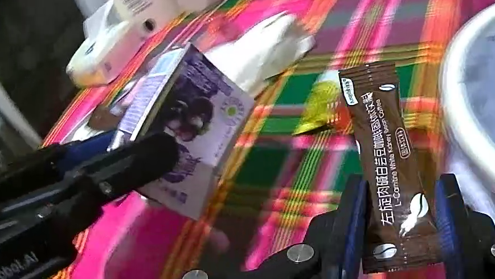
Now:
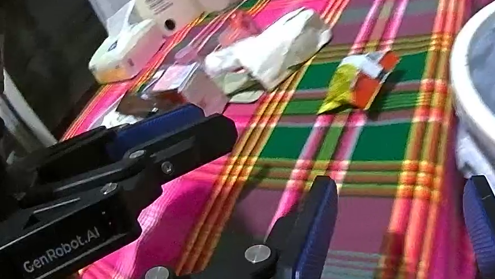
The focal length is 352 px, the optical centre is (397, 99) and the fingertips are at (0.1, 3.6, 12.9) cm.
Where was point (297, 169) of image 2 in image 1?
[272, 198]
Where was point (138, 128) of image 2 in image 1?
[86, 146]
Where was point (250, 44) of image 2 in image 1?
[226, 53]
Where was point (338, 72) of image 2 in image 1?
[316, 90]
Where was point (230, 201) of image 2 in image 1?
[205, 228]
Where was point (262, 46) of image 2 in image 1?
[237, 56]
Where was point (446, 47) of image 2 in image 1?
[437, 59]
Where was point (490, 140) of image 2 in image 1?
[488, 172]
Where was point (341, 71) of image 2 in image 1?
[319, 89]
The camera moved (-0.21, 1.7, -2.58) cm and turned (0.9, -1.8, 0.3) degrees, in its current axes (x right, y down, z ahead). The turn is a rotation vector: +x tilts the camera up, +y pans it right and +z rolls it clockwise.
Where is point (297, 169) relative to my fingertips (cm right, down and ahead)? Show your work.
In image 1: (272, 198)
Lens distortion: too large to triangulate
Estimated depth ~ 22.7 cm
Right of the camera ~ -6.7 cm
Down from the camera ~ 4.7 cm
Offset = (right, down, depth) - fingertips = (-6.7, 4.7, 22.7) - (0.1, 3.6, 12.9) = (-6.8, 1.1, 9.8) cm
Between the fingers? no
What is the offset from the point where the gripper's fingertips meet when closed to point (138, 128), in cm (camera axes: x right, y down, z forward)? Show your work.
In image 1: (86, 146)
Lens distortion: too large to triangulate
Estimated depth ~ 14.6 cm
Right of the camera ~ -13.4 cm
Down from the camera ~ 1.5 cm
Offset = (right, down, depth) - fingertips = (-13.4, 1.5, 14.6) - (0.1, 3.6, 12.9) = (-13.5, -2.1, 1.7) cm
Between the fingers? no
